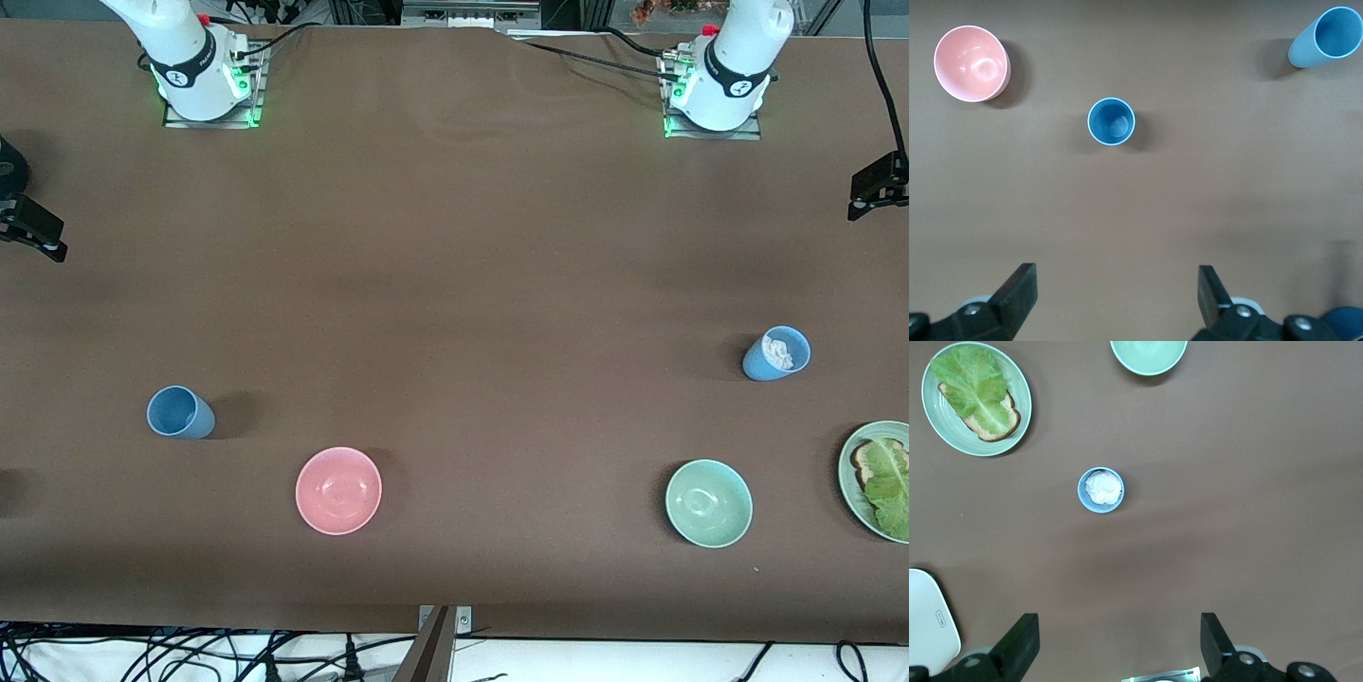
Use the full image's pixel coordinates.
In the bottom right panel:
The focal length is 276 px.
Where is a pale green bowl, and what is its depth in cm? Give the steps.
Pixel: (1149, 354)
Opposite edges: (1117, 358), (1181, 358)
Size in the image = 1181 - 1117 = 64 px
Physical size: about 11.1 cm
Depth = focal length * physical size / size in the image = 276 * 11.1 / 64 = 47.9 cm
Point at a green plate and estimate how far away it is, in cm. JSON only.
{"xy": [930, 412], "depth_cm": 51.2}
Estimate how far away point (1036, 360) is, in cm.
51.6
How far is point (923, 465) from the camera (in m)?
0.555
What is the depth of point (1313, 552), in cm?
61.1
